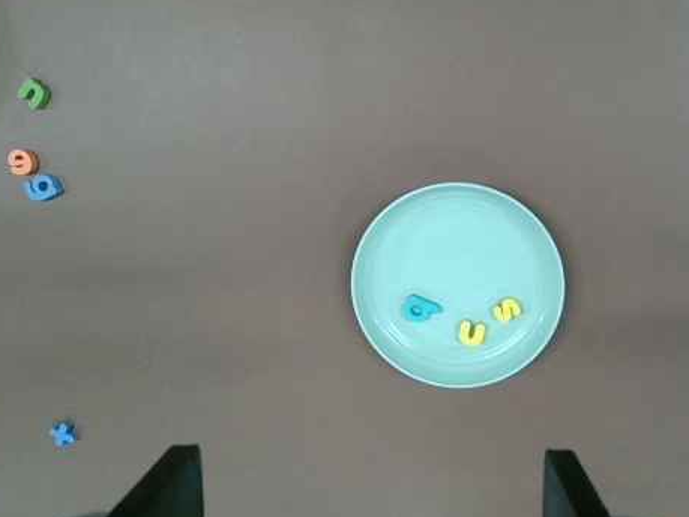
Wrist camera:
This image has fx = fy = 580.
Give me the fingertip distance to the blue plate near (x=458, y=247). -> 40.0 cm
